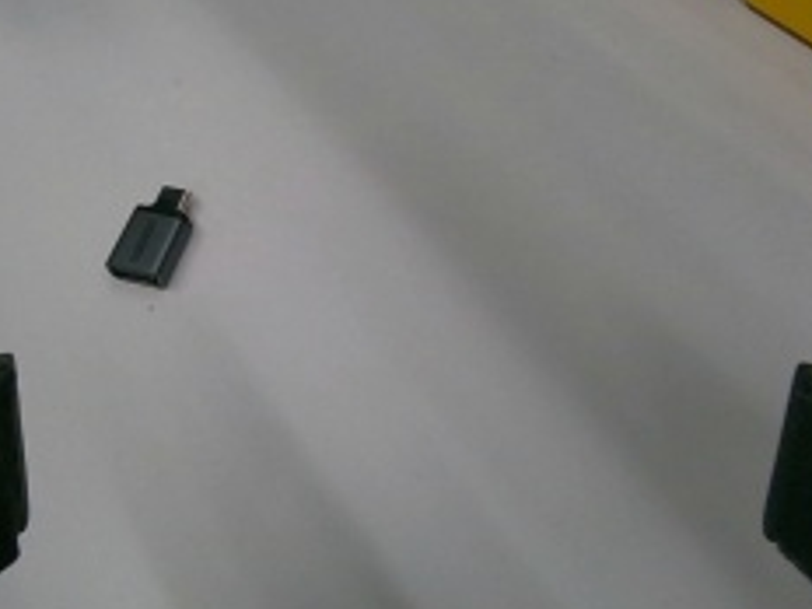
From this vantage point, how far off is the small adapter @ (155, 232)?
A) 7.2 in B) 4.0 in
A
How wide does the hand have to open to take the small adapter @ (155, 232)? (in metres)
0.016 m
